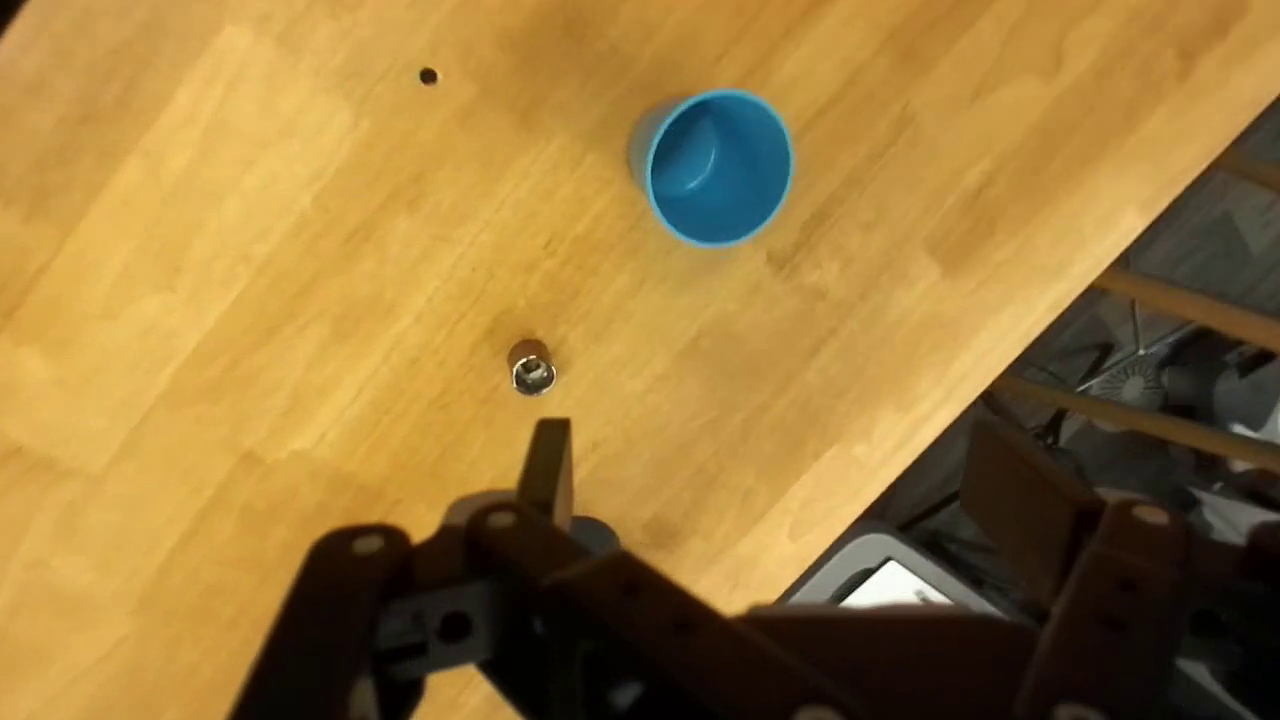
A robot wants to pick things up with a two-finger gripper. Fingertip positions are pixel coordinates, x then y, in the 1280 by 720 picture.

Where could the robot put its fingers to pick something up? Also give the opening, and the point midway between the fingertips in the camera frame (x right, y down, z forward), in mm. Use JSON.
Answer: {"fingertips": [[492, 371], [568, 355]], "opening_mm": 47, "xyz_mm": [-69, 0, 451]}

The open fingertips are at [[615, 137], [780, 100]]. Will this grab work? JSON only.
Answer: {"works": true}

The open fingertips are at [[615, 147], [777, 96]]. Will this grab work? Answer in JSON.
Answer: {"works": true}

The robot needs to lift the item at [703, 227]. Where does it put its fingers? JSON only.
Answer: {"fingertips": [[667, 244], [746, 77]]}

